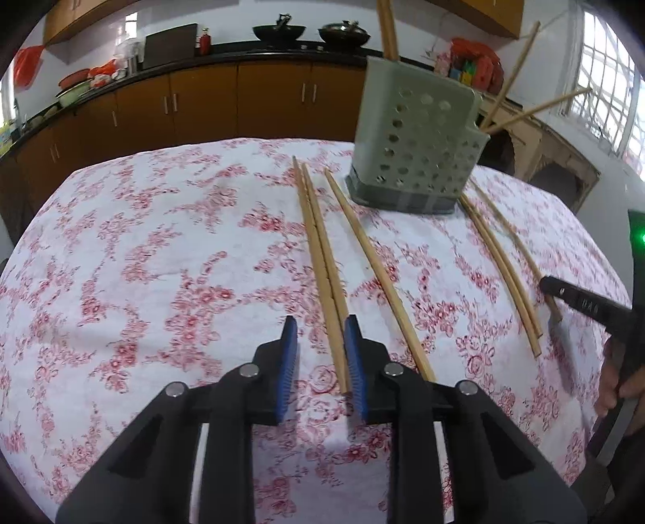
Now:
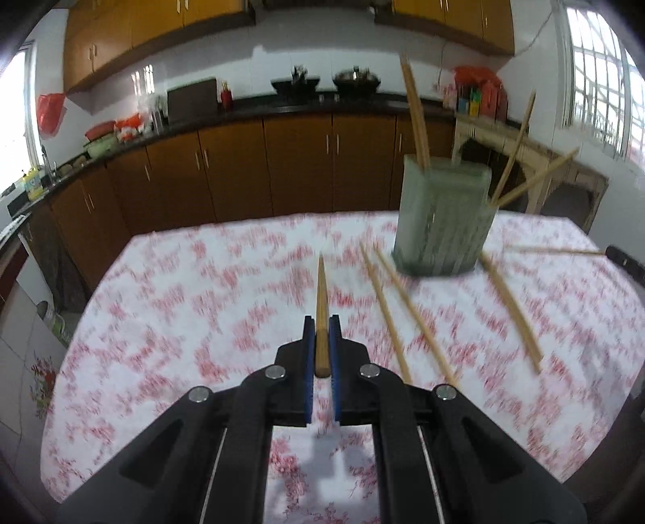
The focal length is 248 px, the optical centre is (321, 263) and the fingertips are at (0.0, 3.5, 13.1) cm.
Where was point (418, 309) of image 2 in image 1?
[374, 244]
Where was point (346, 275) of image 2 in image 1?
[280, 196]
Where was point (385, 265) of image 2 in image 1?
[334, 190]
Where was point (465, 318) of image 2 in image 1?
[440, 266]
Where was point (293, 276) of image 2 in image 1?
[212, 195]
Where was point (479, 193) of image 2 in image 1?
[464, 105]
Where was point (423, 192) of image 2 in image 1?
[387, 81]
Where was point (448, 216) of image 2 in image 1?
[421, 126]
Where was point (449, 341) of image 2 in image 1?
[416, 293]
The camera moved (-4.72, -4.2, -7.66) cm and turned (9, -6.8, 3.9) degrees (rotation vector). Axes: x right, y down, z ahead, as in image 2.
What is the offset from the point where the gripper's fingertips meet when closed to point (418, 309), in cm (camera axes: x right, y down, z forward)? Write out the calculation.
In image 1: (374, 244)
Lens distortion: too large to triangulate
Estimated depth ≈ 27.6 cm
Right of the camera ≈ 11.6 cm
Down from the camera ≈ 5.5 cm
Offset = (right, down, depth) − fingertips = (11.6, 5.5, 27.6) − (0.0, 3.5, 13.1) = (11.6, 2.0, 14.5) cm
Between the fingers? no
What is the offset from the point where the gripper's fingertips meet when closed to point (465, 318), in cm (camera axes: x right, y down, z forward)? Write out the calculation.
In image 1: (440, 266)
Lens distortion: too large to triangulate
Estimated depth ≈ 26.0 cm
Right of the camera ≈ 17.5 cm
Down from the camera ≈ 6.7 cm
Offset = (right, down, depth) − fingertips = (17.5, 6.7, 26.0) − (0.0, 3.5, 13.1) = (17.5, 3.2, 12.9) cm
Between the fingers? no
